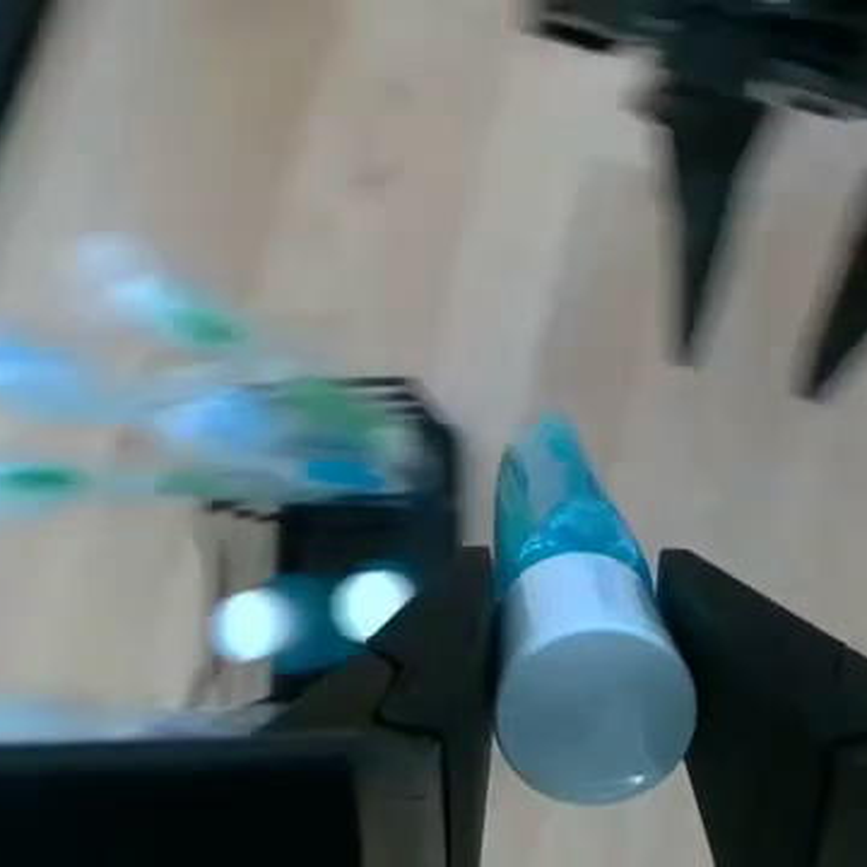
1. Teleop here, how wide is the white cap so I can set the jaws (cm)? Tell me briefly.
2.0 centimetres wide.
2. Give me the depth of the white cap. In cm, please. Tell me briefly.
8.1 centimetres from the camera.
